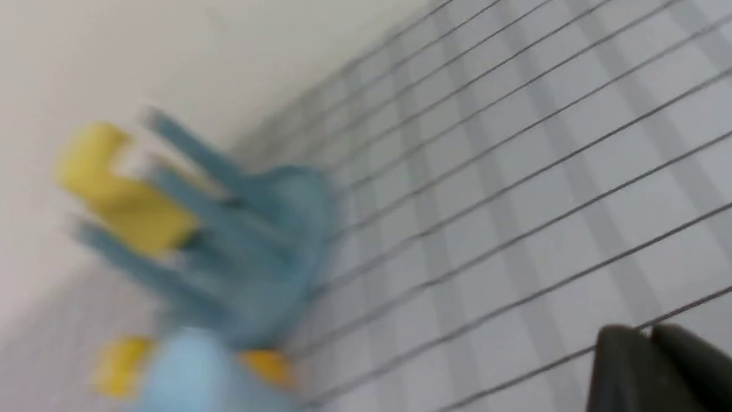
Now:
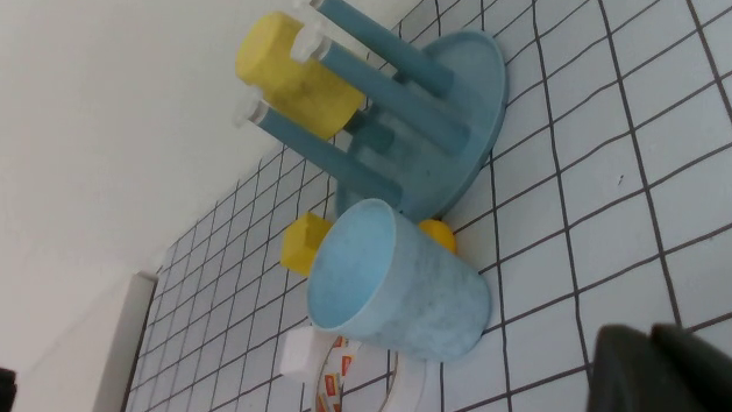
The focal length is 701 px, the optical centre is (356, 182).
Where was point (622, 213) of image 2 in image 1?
[423, 358]
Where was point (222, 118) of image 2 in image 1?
[40, 220]
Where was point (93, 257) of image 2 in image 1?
out of view
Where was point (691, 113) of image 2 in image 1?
[487, 269]
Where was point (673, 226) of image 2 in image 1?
[465, 375]
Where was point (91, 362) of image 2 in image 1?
out of view
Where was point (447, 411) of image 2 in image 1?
out of view
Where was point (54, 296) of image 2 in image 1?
out of view
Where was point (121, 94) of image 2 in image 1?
out of view
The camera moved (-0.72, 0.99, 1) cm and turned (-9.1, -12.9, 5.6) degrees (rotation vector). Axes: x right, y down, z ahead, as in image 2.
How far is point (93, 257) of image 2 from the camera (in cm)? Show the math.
Match in image 1: out of view, so can't triangulate
Depth by eye ≈ 82.4 cm
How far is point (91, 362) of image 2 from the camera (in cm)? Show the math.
Match in image 1: out of view, so can't triangulate
Depth by eye ≈ 83.3 cm
